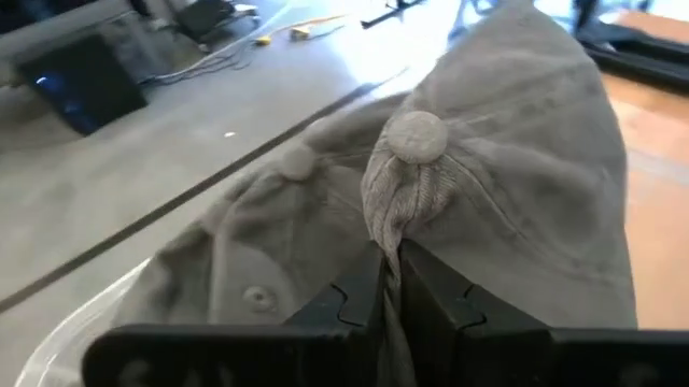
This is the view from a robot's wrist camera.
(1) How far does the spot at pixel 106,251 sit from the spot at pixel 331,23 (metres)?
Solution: 2.2 m
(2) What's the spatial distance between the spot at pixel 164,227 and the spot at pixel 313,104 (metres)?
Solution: 1.0 m
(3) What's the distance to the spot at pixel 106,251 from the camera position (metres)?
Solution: 1.5 m
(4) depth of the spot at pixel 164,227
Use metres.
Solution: 1.6 m
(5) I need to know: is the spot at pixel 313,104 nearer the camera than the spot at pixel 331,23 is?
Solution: yep
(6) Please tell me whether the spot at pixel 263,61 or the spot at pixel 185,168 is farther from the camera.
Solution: the spot at pixel 263,61
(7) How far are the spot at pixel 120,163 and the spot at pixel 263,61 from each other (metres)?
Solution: 1.2 m
